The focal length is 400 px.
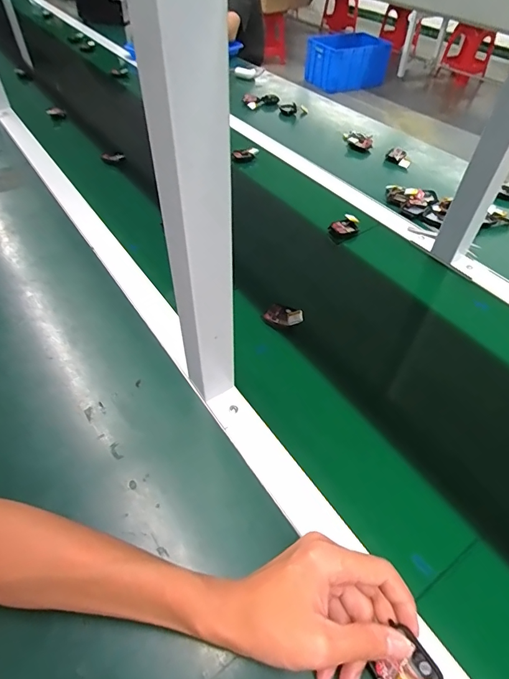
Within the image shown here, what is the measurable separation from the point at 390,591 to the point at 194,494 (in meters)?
0.18

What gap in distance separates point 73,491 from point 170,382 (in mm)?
142

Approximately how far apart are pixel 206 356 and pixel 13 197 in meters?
0.54

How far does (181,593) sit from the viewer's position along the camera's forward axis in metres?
0.28

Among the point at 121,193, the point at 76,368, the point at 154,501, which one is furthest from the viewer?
the point at 121,193

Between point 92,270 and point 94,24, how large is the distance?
143.5cm

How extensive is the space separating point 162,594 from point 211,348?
20.4 cm

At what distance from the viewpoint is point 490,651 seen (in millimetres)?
368

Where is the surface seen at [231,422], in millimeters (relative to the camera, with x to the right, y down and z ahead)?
(-25, 90, 436)

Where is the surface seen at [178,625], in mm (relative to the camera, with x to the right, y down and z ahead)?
(-55, 204, 287)

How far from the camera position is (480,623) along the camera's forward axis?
1.254 feet

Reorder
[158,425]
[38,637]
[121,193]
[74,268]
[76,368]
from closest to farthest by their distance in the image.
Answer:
[38,637] < [158,425] < [76,368] < [74,268] < [121,193]

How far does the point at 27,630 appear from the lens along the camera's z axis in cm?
30.1

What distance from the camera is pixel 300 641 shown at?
0.26 m

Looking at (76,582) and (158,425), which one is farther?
(158,425)

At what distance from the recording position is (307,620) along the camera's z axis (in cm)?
26.3

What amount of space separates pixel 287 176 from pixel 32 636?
0.76 metres

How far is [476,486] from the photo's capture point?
38.13 inches

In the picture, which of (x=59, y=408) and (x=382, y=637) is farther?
(x=59, y=408)

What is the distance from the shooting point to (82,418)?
0.43m

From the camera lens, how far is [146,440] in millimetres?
416

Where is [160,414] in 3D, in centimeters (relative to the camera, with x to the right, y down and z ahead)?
(-10.1, 8.1, 43.2)

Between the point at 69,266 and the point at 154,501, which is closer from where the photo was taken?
the point at 154,501
